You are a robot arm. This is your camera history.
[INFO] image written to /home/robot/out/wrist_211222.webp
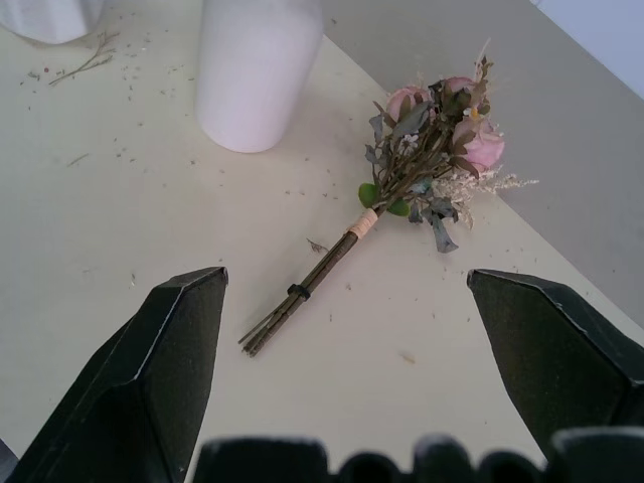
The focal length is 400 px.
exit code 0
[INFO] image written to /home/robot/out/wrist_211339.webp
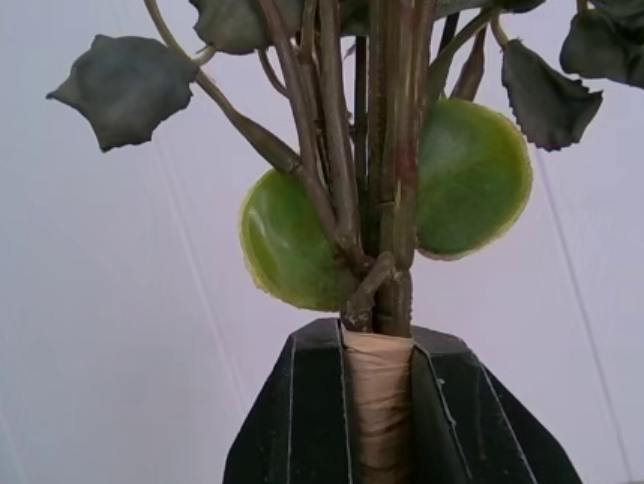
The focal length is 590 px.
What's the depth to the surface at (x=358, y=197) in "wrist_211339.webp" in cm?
9.4 cm

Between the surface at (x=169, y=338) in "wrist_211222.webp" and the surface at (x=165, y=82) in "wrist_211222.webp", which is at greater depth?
the surface at (x=165, y=82) in "wrist_211222.webp"

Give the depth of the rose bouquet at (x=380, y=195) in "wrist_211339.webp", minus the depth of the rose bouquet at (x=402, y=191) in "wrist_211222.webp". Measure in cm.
-22.3 cm

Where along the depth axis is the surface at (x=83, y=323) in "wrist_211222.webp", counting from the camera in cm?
22.8 cm

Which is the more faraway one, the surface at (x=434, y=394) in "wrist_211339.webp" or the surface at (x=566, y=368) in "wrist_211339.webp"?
the surface at (x=566, y=368) in "wrist_211339.webp"

